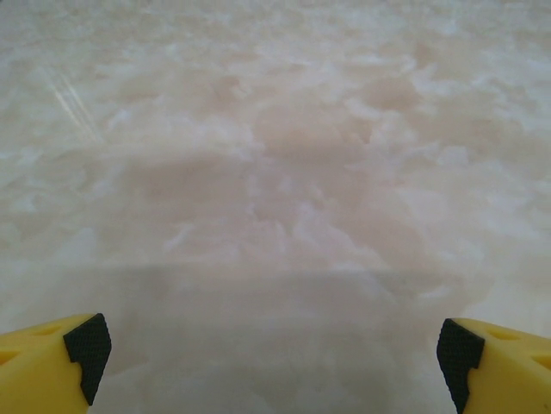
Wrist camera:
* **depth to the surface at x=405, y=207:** 17 cm
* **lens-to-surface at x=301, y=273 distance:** 15 cm
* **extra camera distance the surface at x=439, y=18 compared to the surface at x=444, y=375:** 18 cm
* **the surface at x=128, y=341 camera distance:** 14 cm
